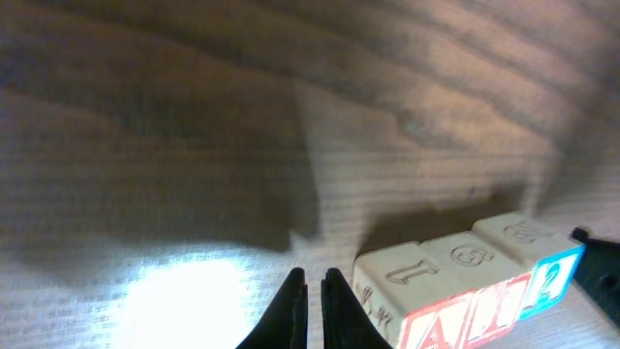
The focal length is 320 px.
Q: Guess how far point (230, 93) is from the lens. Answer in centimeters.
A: 7.9 centimeters or so.
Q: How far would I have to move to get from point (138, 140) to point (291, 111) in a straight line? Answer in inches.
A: About 1.5 inches.
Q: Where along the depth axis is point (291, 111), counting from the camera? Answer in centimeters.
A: Roughly 8.8 centimeters.
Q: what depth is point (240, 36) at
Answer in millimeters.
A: 76 millimeters, roughly.
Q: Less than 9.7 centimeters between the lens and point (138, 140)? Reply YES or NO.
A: YES
